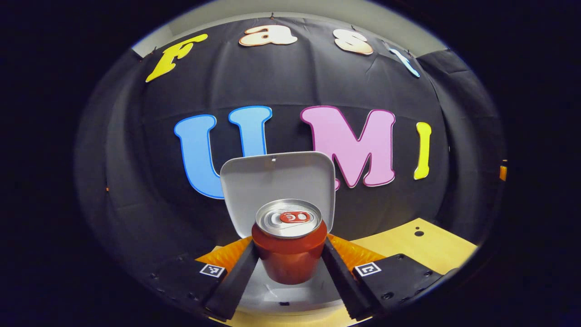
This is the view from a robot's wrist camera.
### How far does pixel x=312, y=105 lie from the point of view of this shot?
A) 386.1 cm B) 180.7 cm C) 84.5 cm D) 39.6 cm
D) 39.6 cm

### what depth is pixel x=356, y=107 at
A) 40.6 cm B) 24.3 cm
A) 40.6 cm

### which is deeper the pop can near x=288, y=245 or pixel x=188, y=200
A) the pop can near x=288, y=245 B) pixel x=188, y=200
B) pixel x=188, y=200

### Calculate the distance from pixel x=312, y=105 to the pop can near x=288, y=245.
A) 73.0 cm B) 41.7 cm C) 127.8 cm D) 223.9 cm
B) 41.7 cm

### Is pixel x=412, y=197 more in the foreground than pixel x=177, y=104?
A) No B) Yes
A) No

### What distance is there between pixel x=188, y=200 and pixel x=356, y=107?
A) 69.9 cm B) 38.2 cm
A) 69.9 cm

